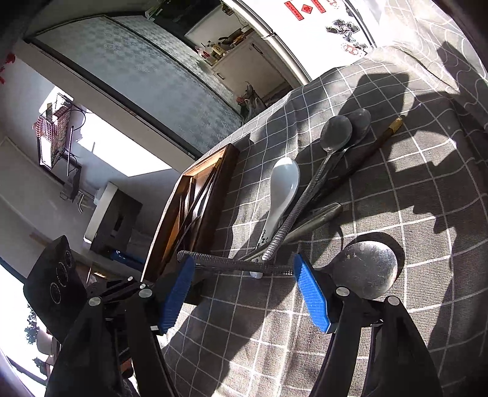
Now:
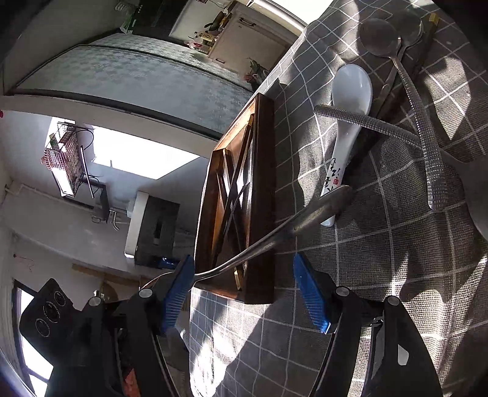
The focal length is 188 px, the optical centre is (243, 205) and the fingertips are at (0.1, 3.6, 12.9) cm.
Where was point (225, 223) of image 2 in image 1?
[177, 241]
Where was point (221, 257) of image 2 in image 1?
[168, 266]
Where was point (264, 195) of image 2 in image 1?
[208, 229]
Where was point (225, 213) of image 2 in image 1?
[179, 232]
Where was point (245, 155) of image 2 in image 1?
[205, 192]
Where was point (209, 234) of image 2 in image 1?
[163, 244]
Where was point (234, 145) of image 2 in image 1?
[200, 177]
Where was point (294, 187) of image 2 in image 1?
[228, 231]
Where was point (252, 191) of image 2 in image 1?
[201, 223]
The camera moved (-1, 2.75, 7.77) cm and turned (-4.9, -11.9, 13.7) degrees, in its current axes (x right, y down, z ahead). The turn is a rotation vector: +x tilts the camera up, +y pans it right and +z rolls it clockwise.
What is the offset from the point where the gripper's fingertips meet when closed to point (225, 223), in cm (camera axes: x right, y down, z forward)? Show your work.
Same point in image 1: (177, 241)
Lens distortion: too large to triangulate
Estimated depth ≈ 24.2 cm
Right of the camera = (x - centre x) * depth / focal length = (225 - 243) * 24.2 / 188 = -2.3 cm
Down from the camera = (y - centre y) * depth / focal length = (223 - 205) * 24.2 / 188 = 2.3 cm
From the fingertips = (right, down, depth) - fingertips = (-2.3, 2.3, 24.2) - (0.1, 3.6, 12.9) = (-2.4, -1.3, 11.3) cm
Would closing now pinch that exact spot? no
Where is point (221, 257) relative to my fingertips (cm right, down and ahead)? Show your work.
Same point in image 1: (168, 266)
Lens distortion: small
Corrected for the turn = (168, 266) rotated by (4.9, 11.9, -13.7) degrees = (225, 256)
Disparity in x = 225 - 221 = 4 px, too small to triangulate
Estimated depth ≈ 25.5 cm
Right of the camera ≈ -3.1 cm
Down from the camera ≈ 7.3 cm
From the fingertips = (right, down, depth) - fingertips = (-3.1, 7.3, 25.5) - (0.1, 3.6, 12.9) = (-3.2, 3.7, 12.6) cm
Would closing now pinch that exact spot? no
